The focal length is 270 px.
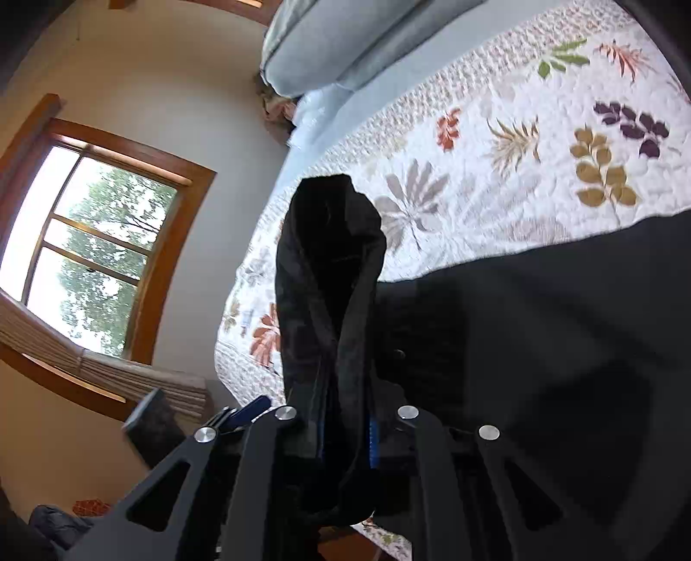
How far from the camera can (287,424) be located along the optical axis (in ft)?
0.27

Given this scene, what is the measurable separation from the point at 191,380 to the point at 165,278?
23.77 inches

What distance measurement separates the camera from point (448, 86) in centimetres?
33.5

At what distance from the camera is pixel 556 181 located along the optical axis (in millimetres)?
159

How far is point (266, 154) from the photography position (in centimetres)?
164.1

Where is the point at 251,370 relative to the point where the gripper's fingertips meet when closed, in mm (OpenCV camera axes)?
(-222, 142, 449)

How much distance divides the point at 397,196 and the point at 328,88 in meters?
0.79

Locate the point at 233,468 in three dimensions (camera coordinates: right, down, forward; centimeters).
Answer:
(-3.7, 5.6, 6.7)

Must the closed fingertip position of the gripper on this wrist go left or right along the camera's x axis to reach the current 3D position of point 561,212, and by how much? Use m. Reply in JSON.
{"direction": "right", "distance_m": 0.168}

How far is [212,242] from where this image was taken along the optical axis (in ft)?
4.75

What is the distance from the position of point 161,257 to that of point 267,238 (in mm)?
896

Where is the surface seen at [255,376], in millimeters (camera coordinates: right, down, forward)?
(-200, 183, 549)

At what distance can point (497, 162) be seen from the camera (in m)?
0.22

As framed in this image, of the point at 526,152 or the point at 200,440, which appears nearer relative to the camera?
the point at 200,440

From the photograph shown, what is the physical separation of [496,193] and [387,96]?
50.5 cm

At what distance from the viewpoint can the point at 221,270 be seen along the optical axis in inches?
58.17

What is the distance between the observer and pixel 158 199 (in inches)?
51.39

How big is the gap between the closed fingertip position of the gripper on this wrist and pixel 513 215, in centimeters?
19.2

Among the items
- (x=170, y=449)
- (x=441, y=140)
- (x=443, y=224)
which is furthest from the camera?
(x=441, y=140)

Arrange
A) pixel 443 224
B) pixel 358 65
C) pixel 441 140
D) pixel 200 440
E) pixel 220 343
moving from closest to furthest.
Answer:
pixel 200 440, pixel 443 224, pixel 441 140, pixel 358 65, pixel 220 343

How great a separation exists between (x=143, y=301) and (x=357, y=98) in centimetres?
146.7

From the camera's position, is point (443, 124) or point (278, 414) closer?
point (278, 414)

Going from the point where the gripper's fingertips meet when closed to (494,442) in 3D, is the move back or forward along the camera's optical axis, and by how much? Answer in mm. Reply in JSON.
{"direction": "back", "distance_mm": 60}

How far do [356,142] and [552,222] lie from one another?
541 mm

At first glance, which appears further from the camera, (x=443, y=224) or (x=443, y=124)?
(x=443, y=124)

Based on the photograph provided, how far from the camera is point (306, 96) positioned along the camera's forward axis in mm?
977

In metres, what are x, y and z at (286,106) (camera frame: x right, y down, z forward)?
(-0.410, -1.298, 1.479)
